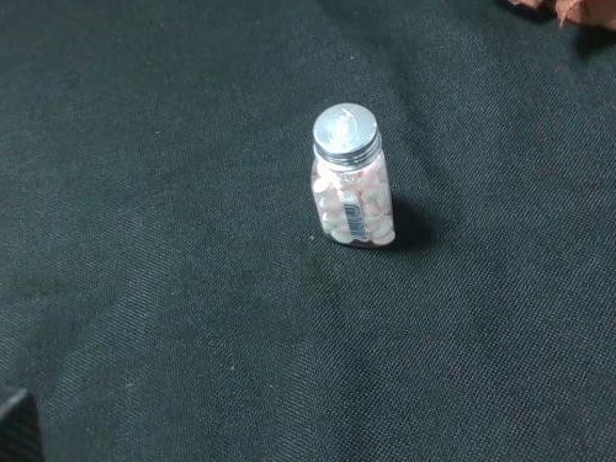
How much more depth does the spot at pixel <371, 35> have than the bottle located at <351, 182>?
Along the optical axis, the spot at pixel <371, 35> is offset behind the bottle located at <351, 182> by 135 mm.

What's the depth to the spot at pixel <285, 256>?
The camera sees the spot at pixel <285, 256> at a depth of 418 mm.

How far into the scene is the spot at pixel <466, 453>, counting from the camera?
The range from the camera to the spot at pixel <466, 453> is 347 mm.

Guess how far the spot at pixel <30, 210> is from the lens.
The spot at pixel <30, 210> sits 463 mm from the camera.

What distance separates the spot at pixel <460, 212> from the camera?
The estimated depth of the spot at pixel <460, 212> from the camera is 419 mm.

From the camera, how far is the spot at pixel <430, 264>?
From the lens, the spot at pixel <430, 264> is about 404 mm away.

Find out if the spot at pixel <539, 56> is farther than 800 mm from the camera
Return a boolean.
false

